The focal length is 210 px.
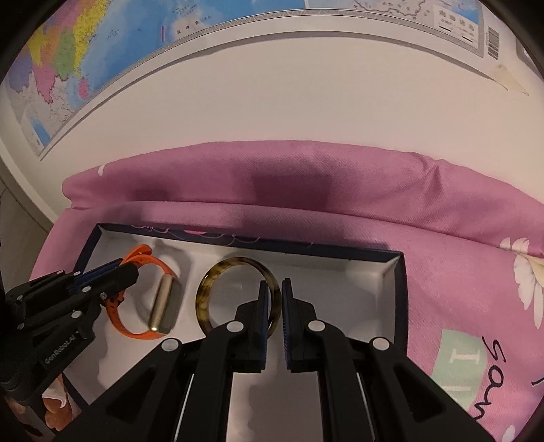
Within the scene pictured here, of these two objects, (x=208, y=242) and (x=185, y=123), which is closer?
(x=208, y=242)

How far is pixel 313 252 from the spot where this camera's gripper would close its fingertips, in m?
0.04

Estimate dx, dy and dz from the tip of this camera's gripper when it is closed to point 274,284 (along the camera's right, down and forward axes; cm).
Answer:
(0.0, -0.5, 0.3)

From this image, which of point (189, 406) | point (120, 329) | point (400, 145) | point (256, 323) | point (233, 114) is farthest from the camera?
point (233, 114)

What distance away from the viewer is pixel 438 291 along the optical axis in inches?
4.32

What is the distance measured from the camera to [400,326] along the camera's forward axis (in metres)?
0.09

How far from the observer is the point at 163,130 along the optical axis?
0.619ft

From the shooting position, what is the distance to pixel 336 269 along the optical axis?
0.449ft

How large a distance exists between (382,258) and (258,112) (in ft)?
0.49

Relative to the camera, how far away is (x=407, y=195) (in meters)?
0.15

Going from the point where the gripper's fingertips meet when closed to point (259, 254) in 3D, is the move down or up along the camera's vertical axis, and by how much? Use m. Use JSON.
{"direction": "up", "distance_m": 0.023}

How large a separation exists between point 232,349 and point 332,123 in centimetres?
16.8

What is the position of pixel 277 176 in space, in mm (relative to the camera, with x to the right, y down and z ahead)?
(4, -52, 180)

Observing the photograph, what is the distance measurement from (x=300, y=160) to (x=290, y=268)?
0.09 meters

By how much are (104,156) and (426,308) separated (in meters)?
0.44

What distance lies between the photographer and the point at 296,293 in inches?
5.35

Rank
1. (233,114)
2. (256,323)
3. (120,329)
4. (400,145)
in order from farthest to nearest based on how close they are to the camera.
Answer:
(233,114)
(400,145)
(120,329)
(256,323)

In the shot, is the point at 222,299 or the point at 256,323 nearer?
the point at 256,323

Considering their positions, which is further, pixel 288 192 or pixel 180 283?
pixel 288 192

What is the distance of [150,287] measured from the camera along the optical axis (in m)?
0.15

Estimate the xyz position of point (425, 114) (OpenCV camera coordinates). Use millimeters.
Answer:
(120, -95, 110)

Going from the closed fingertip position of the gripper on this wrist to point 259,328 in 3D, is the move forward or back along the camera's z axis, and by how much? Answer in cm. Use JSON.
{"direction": "back", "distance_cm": 5.2}

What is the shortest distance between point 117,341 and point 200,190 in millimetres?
178

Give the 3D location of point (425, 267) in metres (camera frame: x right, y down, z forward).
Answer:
(0.111, 0.023, 0.121)

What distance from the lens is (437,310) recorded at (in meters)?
0.10

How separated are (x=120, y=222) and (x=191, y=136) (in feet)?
0.42

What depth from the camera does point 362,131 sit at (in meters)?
0.14
